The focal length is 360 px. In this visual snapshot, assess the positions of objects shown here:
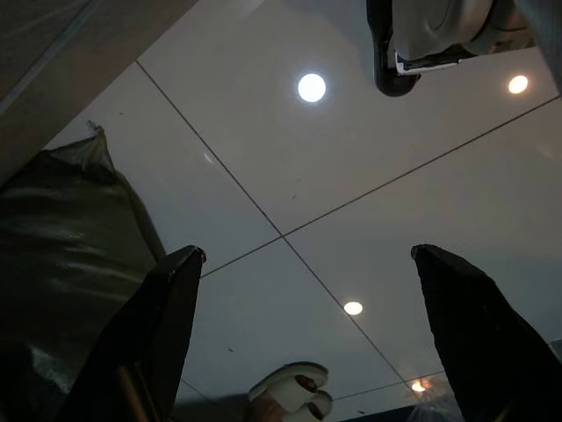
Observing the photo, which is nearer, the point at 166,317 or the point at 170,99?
the point at 166,317

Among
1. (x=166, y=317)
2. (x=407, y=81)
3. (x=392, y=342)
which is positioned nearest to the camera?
(x=166, y=317)

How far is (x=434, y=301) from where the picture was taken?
3.89 inches

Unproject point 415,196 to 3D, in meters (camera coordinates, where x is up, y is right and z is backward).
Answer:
(0.021, 0.237, -0.650)

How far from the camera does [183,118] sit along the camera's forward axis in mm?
609

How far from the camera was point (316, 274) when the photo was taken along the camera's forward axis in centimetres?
77.2

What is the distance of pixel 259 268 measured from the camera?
0.773m

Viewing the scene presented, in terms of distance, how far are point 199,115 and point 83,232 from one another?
273 mm

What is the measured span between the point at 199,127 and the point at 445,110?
40.6 cm

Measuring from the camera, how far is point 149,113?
0.608m

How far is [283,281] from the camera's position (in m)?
0.789

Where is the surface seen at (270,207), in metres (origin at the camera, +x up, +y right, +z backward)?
(0.002, -0.030, -0.688)

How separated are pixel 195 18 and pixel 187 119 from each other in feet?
0.512

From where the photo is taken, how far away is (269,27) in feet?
1.760

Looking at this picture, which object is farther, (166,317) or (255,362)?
(255,362)

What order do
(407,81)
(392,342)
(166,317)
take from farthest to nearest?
(392,342) > (407,81) > (166,317)

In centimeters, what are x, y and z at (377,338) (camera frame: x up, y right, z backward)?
(-31.4, 22.0, -85.7)

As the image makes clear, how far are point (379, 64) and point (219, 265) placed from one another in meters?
0.502

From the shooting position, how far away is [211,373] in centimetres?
97.2

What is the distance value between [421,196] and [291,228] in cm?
25.0

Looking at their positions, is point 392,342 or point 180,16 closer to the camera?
point 180,16

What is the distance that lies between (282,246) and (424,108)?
36.9 cm

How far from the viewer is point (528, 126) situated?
57.0 centimetres
